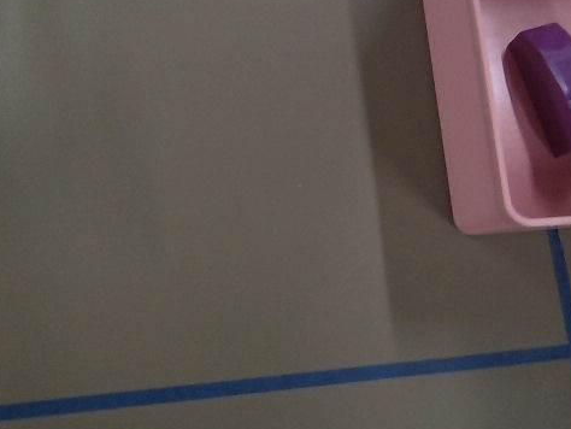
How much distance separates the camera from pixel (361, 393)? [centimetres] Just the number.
36.8
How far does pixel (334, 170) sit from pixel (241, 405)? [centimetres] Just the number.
16.9
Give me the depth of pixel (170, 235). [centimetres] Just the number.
38.0
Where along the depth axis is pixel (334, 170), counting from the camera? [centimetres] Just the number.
39.3
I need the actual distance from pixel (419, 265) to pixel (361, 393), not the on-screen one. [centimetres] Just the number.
9.5
